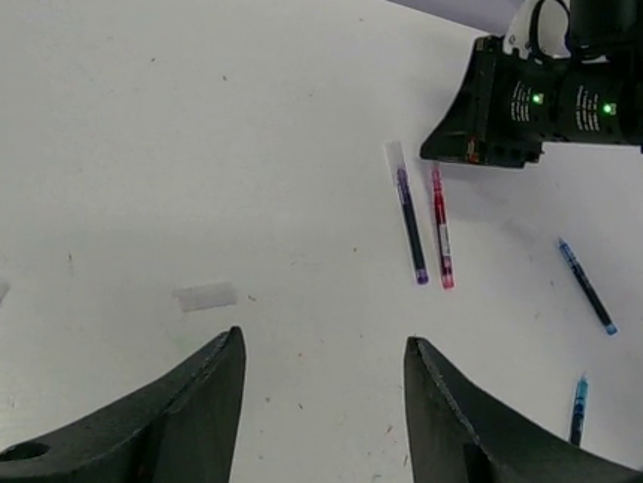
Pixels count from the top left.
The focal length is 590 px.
Camera-to-surface at x=373, y=82 range? In centimetres, please. No need to be exact. Return JSON. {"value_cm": 59}
Camera-to-surface at x=533, y=395 range? In centimetres, please. No need to be exact. Return JSON. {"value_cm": 53}
Camera-to-surface at x=114, y=130 range? In centimetres, please. No need to be exact. Return JSON. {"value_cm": 44}
Camera-to-surface at x=338, y=56 range? In centimetres, please. No need to be exact. Return JSON. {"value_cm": 58}
Camera-to-surface at x=462, y=470 range? In centimetres, please. No need to be exact. Return JSON. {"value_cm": 7}
Camera-to-surface at x=546, y=328 range? In centimetres, please. No need to be exact. Return JSON. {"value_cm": 57}
